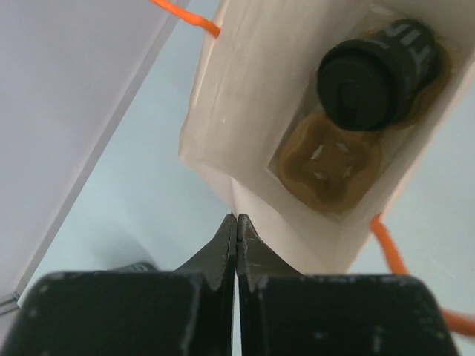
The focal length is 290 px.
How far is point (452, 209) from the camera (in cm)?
32.5
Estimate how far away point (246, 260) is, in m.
0.08
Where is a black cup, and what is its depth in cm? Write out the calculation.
Location: (371, 74)
Opposite edges: (321, 102), (441, 53)
Size in pixels = √((441 − 321)² + (102 − 53)²) = 130 px
Actual size ≈ 11.8 cm
Distance = focal length × actual size / size in pixels = 290 × 11.8 / 130 = 26.3 cm
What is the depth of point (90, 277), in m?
0.03
